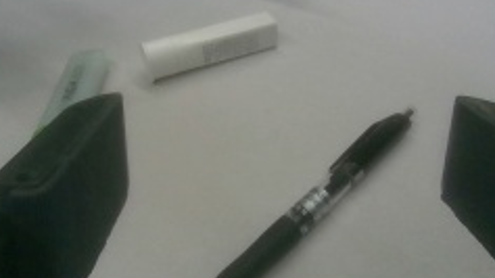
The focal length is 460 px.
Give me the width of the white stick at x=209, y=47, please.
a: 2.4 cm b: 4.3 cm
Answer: a
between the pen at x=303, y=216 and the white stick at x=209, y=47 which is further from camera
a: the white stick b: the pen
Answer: a
